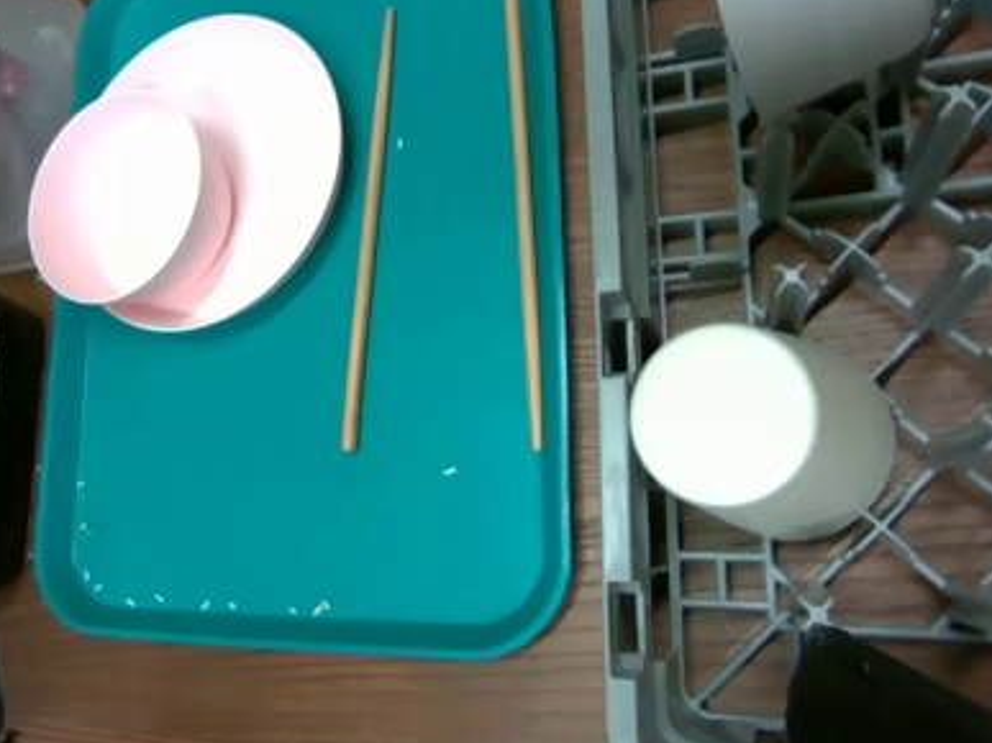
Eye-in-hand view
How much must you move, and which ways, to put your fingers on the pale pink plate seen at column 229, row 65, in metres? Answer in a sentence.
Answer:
The TCP reaches the pale pink plate seen at column 229, row 65 after a tool-frame translation of 0.095 m left, 0.030 m up and 0.432 m forward.
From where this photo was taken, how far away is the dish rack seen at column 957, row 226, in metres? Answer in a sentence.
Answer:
From where the picture was taken, the dish rack is about 0.318 m away.
